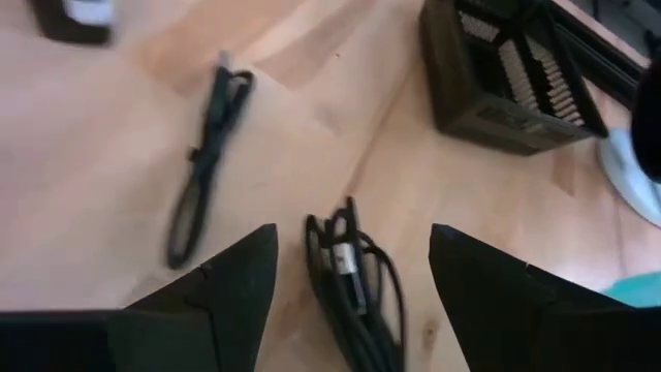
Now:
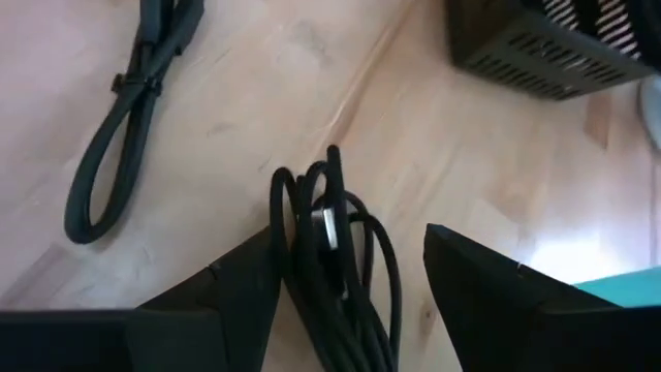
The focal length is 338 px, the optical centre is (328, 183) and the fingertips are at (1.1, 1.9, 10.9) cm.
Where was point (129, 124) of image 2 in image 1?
[200, 185]
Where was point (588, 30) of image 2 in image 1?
[543, 101]
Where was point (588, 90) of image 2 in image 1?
[548, 148]
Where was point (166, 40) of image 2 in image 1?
[225, 123]
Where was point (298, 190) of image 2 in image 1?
[323, 230]
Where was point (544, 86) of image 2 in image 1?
[513, 145]
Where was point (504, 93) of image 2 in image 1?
[481, 151]
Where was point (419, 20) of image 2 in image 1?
[409, 97]
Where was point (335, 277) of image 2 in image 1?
[356, 295]
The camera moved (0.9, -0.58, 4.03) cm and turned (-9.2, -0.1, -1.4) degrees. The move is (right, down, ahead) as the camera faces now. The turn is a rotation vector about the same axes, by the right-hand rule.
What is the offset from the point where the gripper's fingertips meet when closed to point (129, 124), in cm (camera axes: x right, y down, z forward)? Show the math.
In image 1: (200, 185)
Lens distortion: small
With the camera's turn undone = (200, 185) rotated by (9.2, 0.1, 1.4) degrees = (200, 127)
Shift in x = 200 - 129 = 71 px
Pixels from centre = 200 - 328 = -128 px
Depth = (focal length * move right - pixels from centre * move ahead) / shift = (338 * 0.9 - (-128) * 4.03) / 71 = (304.2 - (-515.84)) / 71 = 820.04 / 71 = 11.5 cm
Right of the camera = (x - centre x) * depth / focal length = (129 - 328) * 11.5 / 338 = -6.8 cm
Down from the camera = (y - centre y) * depth / focal length = (124 - 183) * 11.5 / 338 = -2.0 cm
From the fingertips = (right, down, depth) - fingertips = (-6.8, -2.0, 11.5) - (1.1, 1.9, 10.9) = (-7.9, -3.9, 0.6) cm
Between the fingers? no
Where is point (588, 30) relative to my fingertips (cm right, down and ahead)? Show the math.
In image 1: (543, 101)
Lens distortion: small
With the camera's turn undone = (543, 101) rotated by (9.2, 0.1, 1.4) degrees = (558, 46)
Shift in x = 558 - 588 = -30 px
Pixels from centre = 558 - 328 = 230 px
Depth = (focal length * move right - pixels from centre * move ahead) / shift = (338 * 0.9 - 230 * 4.03) / (-30) = (304.2 - 926.9) / (-30) = -622.7 / (-30) = 20.8 cm
Right of the camera: about 16.2 cm
Down from the camera: about -9.6 cm
From the fingertips = (right, down, depth) - fingertips = (16.2, -9.6, 20.8) - (1.1, 1.9, 10.9) = (15.1, -11.5, 9.9) cm
Between the fingers? no
